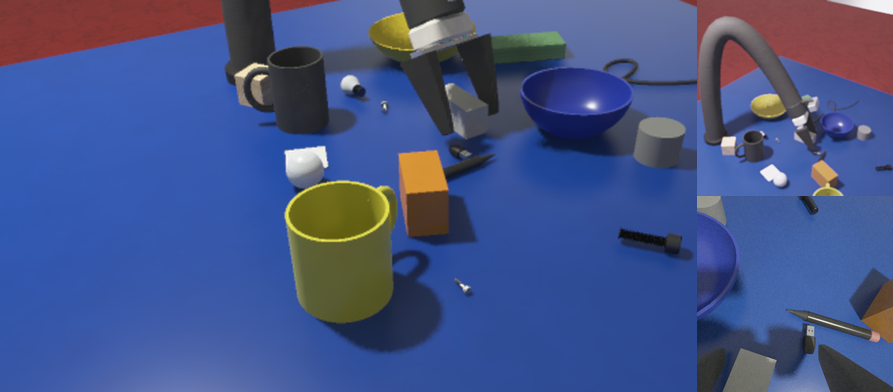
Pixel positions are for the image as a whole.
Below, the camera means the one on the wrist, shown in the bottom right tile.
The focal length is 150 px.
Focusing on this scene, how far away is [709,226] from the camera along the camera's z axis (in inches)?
6.33

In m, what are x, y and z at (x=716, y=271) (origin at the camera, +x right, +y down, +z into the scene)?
(-0.098, -0.027, 0.177)

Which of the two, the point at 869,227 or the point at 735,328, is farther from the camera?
the point at 869,227

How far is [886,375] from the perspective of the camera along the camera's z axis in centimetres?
17.5

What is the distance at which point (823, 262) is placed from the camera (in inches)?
8.89

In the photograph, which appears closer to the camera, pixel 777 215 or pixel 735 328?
pixel 735 328

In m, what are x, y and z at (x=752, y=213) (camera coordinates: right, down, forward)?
(-0.070, -0.132, 0.240)

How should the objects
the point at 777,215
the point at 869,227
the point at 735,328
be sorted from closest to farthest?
the point at 735,328 < the point at 777,215 < the point at 869,227

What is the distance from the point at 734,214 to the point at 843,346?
24.7 cm

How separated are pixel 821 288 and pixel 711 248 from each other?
0.487ft

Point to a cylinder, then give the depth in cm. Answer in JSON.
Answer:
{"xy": [706, 206], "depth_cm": 17.5}

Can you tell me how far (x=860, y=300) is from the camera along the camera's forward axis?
211 millimetres

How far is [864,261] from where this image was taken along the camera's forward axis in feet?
0.804

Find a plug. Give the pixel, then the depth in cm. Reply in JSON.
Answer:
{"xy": [808, 340], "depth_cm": 15.9}

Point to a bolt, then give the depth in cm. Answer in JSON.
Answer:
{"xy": [810, 204], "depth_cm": 25.9}

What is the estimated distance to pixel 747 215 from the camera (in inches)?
9.25

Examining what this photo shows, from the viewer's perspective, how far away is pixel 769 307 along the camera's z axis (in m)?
0.178

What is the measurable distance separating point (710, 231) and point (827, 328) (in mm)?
178

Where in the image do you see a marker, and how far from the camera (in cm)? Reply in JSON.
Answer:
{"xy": [838, 325], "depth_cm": 17.5}

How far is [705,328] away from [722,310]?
0.025 meters

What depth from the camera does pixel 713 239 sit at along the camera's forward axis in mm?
169
